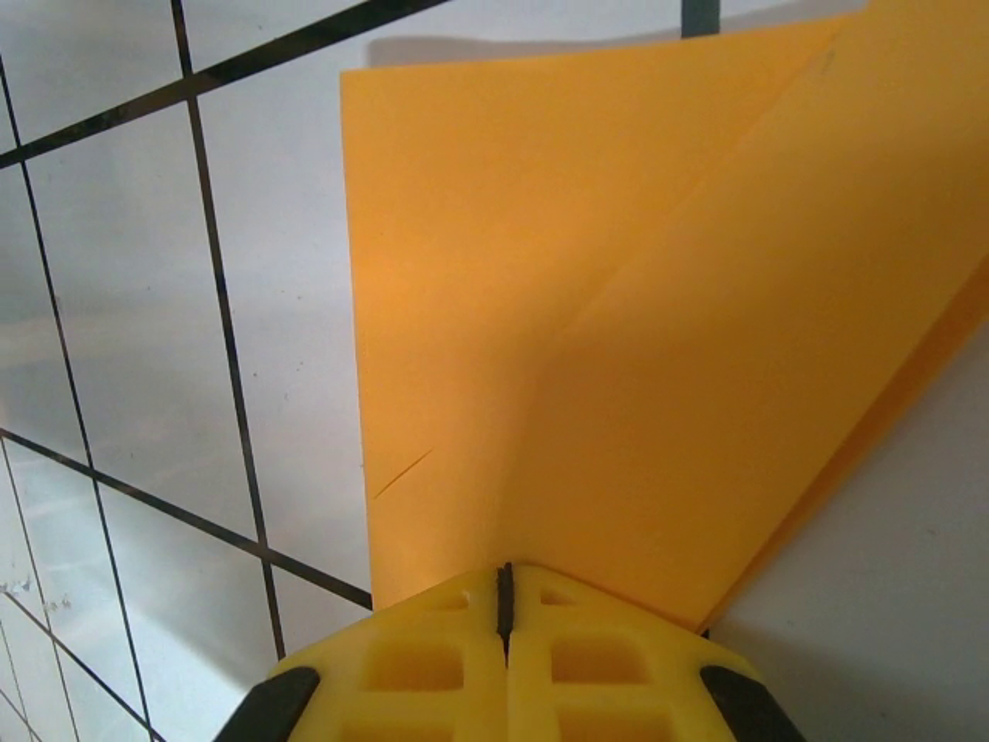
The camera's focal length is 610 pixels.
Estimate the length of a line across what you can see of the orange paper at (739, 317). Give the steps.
Physical size: about 7.9 cm
Edge pixels: (358, 341), (948, 304)
Size in the image = sqrt((948 - 358)^2 + (341 - 304)^2) = 591 px
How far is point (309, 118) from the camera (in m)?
0.10
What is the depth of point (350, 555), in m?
0.12
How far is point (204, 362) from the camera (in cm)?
13.7
